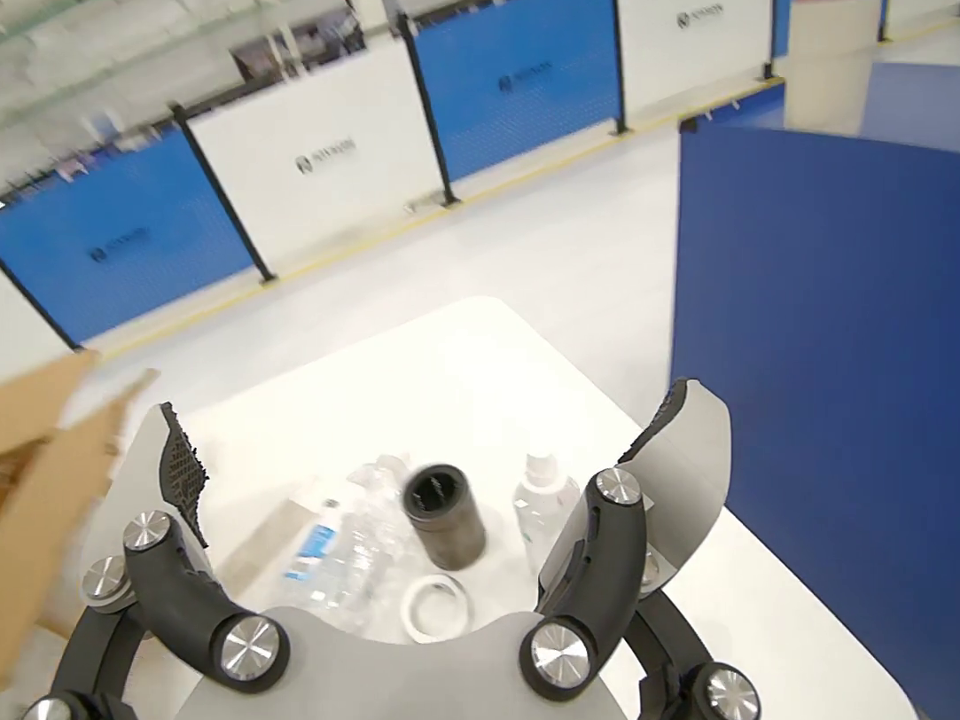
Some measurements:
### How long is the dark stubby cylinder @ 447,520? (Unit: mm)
81 mm

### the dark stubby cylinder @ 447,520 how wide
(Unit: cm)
4.5 cm

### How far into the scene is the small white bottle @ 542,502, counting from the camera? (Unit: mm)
240 mm

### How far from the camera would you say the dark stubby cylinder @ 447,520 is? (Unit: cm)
28.3 cm

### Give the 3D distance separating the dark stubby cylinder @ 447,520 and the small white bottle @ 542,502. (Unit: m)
0.073 m

